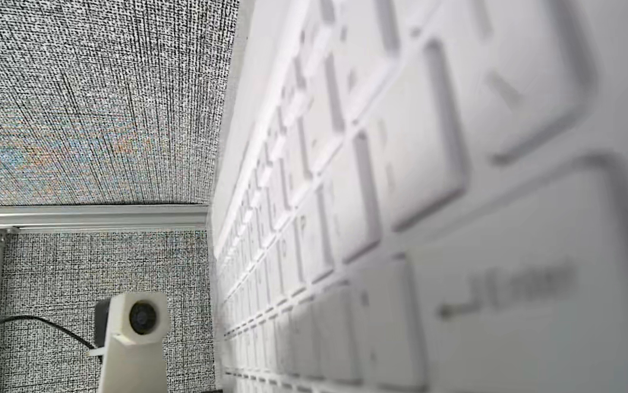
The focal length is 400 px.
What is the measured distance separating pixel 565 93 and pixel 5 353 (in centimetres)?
88.0

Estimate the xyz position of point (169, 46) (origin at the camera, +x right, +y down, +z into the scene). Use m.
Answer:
(-0.144, -0.135, 0.409)

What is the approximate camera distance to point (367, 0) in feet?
0.25

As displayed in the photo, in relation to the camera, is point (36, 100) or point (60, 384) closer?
point (36, 100)

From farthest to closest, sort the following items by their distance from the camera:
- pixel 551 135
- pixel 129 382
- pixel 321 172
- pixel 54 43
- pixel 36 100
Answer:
1. pixel 36 100
2. pixel 54 43
3. pixel 129 382
4. pixel 321 172
5. pixel 551 135

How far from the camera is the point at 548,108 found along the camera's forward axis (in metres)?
0.05

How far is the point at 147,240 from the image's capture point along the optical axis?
77.5 centimetres

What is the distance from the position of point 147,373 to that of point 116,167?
0.46 meters

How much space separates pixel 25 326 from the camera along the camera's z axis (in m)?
0.68

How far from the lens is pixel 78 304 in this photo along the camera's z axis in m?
0.70

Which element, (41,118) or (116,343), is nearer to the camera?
(116,343)

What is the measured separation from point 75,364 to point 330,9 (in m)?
0.80

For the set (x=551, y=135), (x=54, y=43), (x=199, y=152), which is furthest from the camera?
(x=199, y=152)

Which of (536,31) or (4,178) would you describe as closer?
(536,31)

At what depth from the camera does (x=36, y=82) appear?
0.43 meters

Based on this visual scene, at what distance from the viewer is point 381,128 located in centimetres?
7.3

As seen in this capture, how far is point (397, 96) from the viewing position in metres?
0.07

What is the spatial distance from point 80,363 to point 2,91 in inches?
18.24

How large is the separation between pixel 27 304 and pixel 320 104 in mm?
818

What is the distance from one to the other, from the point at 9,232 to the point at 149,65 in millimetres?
533

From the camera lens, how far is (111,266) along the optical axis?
74.1 centimetres

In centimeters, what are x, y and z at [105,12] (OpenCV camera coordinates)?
(-18.5, -14.8, 36.4)

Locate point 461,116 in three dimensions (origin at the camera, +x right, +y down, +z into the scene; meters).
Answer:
(0.020, -0.010, 0.057)
